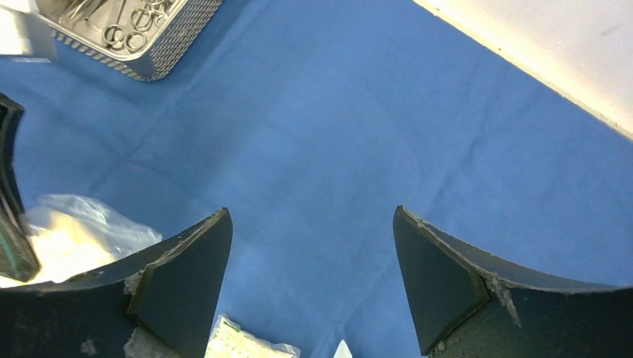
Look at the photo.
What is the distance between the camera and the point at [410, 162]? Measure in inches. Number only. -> 15.7
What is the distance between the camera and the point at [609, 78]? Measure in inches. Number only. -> 16.2
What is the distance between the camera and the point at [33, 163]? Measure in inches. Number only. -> 14.2
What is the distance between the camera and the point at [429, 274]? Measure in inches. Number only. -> 4.1
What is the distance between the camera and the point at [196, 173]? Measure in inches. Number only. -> 14.7
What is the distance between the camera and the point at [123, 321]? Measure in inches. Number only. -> 2.6
